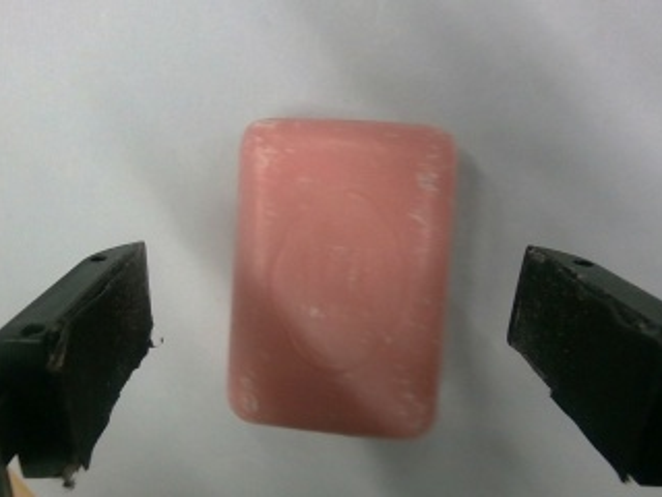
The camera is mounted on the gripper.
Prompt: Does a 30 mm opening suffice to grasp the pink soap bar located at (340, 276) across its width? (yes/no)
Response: No.

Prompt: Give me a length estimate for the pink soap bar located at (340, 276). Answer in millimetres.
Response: Around 77 mm.

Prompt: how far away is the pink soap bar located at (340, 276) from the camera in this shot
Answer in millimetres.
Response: Around 108 mm.

